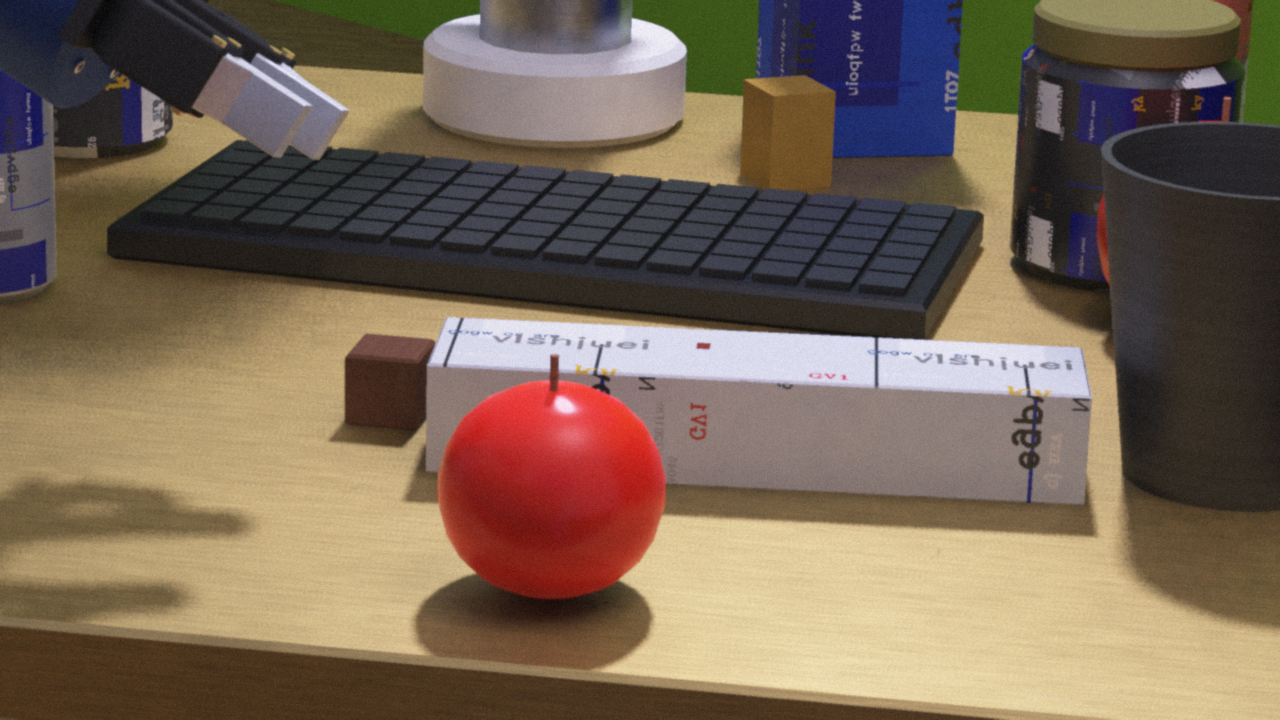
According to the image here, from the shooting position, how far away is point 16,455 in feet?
3.437

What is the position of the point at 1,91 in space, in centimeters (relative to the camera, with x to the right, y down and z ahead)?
(-21.7, -9.1, 116.6)

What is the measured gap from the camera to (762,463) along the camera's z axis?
3.397 ft

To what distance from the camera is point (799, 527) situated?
3.312 ft

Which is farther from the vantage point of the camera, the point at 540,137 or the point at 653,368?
the point at 540,137

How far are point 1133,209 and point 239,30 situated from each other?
0.898 ft

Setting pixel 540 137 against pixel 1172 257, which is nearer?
pixel 1172 257

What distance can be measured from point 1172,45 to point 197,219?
1.167 ft

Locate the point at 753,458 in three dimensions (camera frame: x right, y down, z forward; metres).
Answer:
(0.034, 0.030, 1.035)

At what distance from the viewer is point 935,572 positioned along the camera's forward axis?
3.210 feet

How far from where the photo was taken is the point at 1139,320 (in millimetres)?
1026

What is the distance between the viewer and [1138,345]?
3.379ft

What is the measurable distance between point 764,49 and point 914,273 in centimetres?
27.4

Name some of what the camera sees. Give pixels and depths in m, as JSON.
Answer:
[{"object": "jar", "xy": [1102, 96], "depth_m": 1.218}, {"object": "keyboard", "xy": [562, 238], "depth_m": 1.231}]

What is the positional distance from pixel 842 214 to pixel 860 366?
23.6 centimetres

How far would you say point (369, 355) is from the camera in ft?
3.527

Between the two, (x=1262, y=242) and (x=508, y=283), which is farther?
(x=508, y=283)

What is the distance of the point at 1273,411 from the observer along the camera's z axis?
3.342 feet
